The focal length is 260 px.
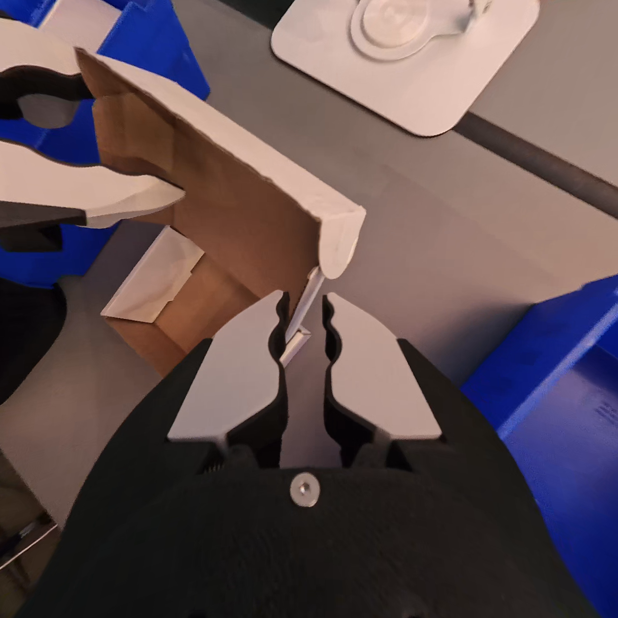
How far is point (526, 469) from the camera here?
209mm

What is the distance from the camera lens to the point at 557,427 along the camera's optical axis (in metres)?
0.208

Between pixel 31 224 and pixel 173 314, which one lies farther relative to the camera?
pixel 173 314

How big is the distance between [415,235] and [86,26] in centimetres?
39.4

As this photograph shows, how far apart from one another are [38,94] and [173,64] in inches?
6.36

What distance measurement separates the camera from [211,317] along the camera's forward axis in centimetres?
25.6

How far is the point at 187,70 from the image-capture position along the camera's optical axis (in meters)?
0.262

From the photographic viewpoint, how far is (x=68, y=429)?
292mm

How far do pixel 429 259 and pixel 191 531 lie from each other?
0.251 meters

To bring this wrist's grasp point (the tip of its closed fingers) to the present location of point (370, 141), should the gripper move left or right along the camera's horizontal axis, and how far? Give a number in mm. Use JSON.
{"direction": "right", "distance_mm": 63}

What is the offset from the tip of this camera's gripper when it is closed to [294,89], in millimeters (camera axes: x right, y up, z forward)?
(-14, 231, 136)

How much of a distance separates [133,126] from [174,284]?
0.436 feet

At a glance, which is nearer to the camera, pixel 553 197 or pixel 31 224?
pixel 31 224

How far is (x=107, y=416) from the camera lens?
284 mm

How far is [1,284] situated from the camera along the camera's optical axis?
30.1cm

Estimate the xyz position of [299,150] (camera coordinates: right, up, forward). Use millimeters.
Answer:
(-10, 167, 273)

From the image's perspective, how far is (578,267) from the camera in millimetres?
219

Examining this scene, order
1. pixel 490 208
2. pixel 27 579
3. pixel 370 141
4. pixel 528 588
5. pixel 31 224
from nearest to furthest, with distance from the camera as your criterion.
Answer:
pixel 528 588, pixel 31 224, pixel 490 208, pixel 370 141, pixel 27 579

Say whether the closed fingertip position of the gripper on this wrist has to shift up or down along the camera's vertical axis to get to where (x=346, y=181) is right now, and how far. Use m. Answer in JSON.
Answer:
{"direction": "up", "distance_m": 0.122}

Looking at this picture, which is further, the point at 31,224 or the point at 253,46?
the point at 253,46

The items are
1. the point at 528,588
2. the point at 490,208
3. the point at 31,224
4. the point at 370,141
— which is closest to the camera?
the point at 528,588

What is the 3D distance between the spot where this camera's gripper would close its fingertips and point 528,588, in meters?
0.122

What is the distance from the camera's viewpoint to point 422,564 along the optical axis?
0.135 ft

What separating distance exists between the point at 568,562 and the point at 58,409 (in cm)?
50.2

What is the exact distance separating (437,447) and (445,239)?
22.5 centimetres

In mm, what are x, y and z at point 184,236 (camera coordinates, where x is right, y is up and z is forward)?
(-114, 66, 238)

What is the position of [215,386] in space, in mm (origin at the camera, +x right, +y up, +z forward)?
(-28, -23, 77)
